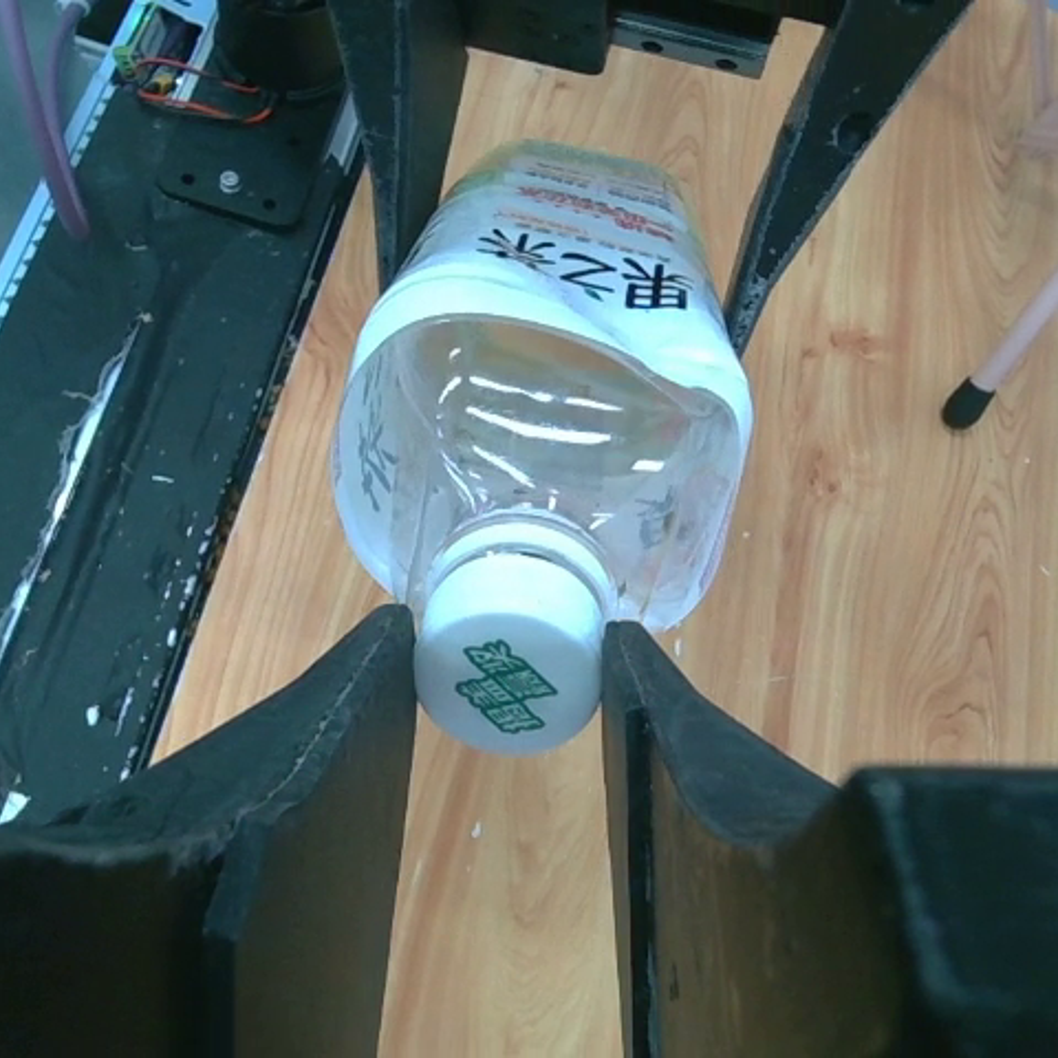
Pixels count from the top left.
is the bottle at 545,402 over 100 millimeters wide no
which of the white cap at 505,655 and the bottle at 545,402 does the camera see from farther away That would be the bottle.
